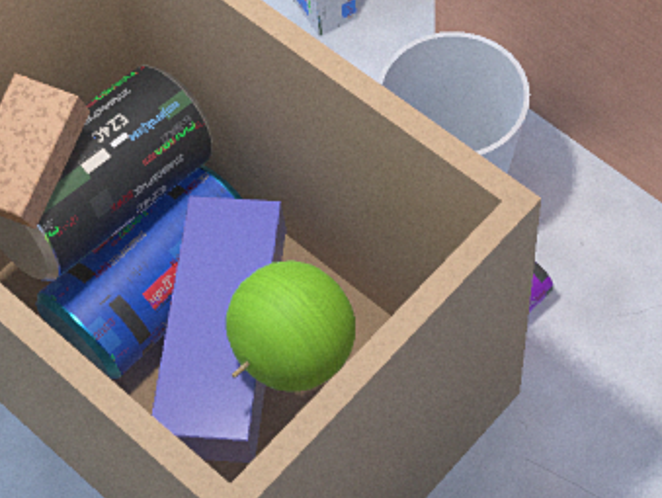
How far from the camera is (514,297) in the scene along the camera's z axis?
742mm

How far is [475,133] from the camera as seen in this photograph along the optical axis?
3.059ft

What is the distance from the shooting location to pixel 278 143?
828 millimetres

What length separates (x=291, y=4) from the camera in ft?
3.332

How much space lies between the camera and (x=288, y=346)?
2.400 ft

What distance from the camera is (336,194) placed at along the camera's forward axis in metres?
0.819

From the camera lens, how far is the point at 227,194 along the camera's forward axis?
2.856 feet

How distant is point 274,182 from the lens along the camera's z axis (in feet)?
2.876
